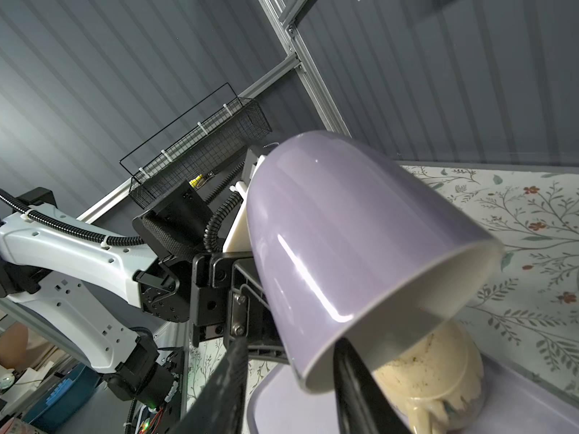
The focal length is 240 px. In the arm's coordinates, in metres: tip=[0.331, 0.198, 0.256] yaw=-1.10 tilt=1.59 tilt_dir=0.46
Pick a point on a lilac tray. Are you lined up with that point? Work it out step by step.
Lilac tray: pixel (522, 409)
Going straight down, the gripper lands at: (316, 382)
Error right in the image ≈ 0.097 m
Error up in the image ≈ 0.060 m (measured in the arm's xy plane; from this camera angle, the point appears below the landing spot)
Image right, in the arm's axes = (cos(yaw), sin(yaw)) = (cos(-1.10), sin(-1.10)) = (0.454, -0.891)
Image up, in the arm's axes = (-sin(yaw), cos(yaw)) = (0.891, 0.454)
Move = error right * image right + error up * image up = 0.097 * (0.454, -0.891) + 0.060 * (0.891, 0.454) = (0.097, -0.059) m
Goal = tip + move = (0.331, 0.198) + (0.097, -0.059) = (0.428, 0.139) m
Distance to move = sqrt(0.097^2 + (-0.059)^2) = 0.114 m
Lined up (within 0.02 m)? 0.114 >= 0.02, so no
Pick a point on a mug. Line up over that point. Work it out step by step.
Mug: pixel (432, 384)
Going straight down, the gripper lands at: (316, 382)
Error right in the image ≈ 0.039 m
Error up in the image ≈ 0.061 m
Image right, in the arm's axes = (cos(yaw), sin(yaw)) = (cos(-1.10), sin(-1.10)) = (0.454, -0.891)
Image up, in the arm's axes = (-sin(yaw), cos(yaw)) = (0.891, 0.454)
Move = error right * image right + error up * image up = 0.039 * (0.454, -0.891) + 0.061 * (0.891, 0.454) = (0.072, -0.007) m
Goal = tip + move = (0.331, 0.198) + (0.072, -0.007) = (0.403, 0.191) m
Distance to move = sqrt(0.072^2 + (-0.007)^2) = 0.072 m
Lined up to begin with (within 0.02 m)? 0.072 >= 0.02, so no
